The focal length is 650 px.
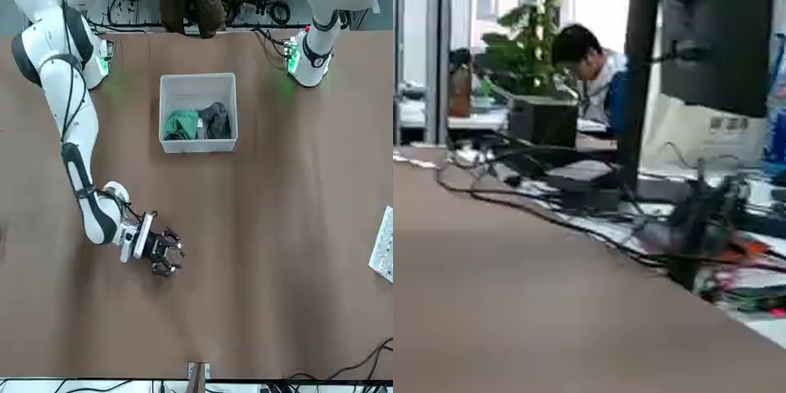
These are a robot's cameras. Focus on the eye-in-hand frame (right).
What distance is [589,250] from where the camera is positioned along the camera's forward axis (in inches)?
26.86

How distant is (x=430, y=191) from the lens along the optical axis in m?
0.91

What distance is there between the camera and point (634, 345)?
17.43 inches

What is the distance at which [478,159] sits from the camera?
48.15 inches

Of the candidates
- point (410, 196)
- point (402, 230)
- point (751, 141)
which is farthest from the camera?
point (751, 141)

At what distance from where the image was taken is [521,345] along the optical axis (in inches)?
16.75

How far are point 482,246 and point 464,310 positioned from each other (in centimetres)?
18.5

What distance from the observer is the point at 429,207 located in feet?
2.64

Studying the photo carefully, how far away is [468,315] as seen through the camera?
0.47m

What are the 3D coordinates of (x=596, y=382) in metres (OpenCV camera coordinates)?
(0.004, 0.111, 0.382)

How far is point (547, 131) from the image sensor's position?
3.670ft

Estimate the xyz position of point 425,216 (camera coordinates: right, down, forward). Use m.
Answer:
(-0.197, 0.024, 0.763)

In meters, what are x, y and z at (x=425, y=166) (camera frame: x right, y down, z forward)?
(-0.283, -0.052, 1.103)

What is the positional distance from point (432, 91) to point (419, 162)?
27.8 cm

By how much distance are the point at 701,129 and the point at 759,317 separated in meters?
0.85

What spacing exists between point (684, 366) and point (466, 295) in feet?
0.62

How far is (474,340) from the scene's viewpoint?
424 mm

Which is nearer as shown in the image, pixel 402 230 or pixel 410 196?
pixel 402 230

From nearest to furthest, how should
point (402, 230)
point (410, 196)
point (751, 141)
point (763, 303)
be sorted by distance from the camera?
point (763, 303)
point (402, 230)
point (410, 196)
point (751, 141)

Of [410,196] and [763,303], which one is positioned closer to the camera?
[763,303]

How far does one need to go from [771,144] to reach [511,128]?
1.738ft

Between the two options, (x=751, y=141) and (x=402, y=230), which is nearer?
(x=402, y=230)

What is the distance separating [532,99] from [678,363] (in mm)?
860
